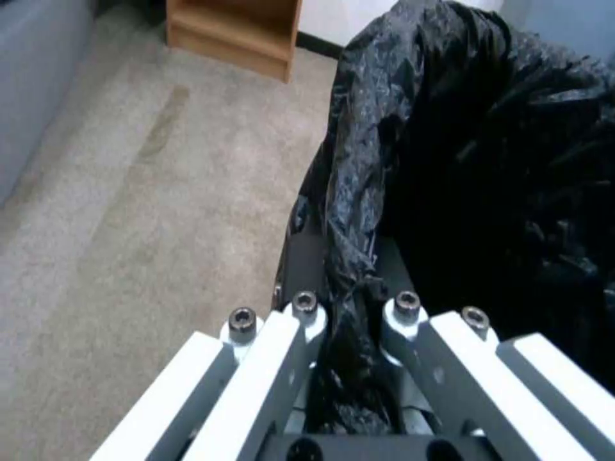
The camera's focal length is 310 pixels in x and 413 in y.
Question: What depth would a depth sensor at the camera report for pixel (137, 232)? (in meters) A rough figure will do. Digits only.
Answer: 0.53

Question: I'd like to know the distance between pixel (137, 232) and the bin @ (487, 161). (in meters) A rough figure will do. Digits only.
Answer: 0.52

Question: Please report how much more distance separates the camera from pixel (111, 134) than from pixel (289, 336). (in meters) A rough figure will do. Digits only.
Answer: 0.57

Question: What's the range from the camera to the bin @ (487, 161)? (in meters) A rough figure will do. Digits only.
Answer: 0.19

Question: How far back from the lens is pixel (587, 143)? (in meters) A rough figure will do. Digits only.
Answer: 0.18

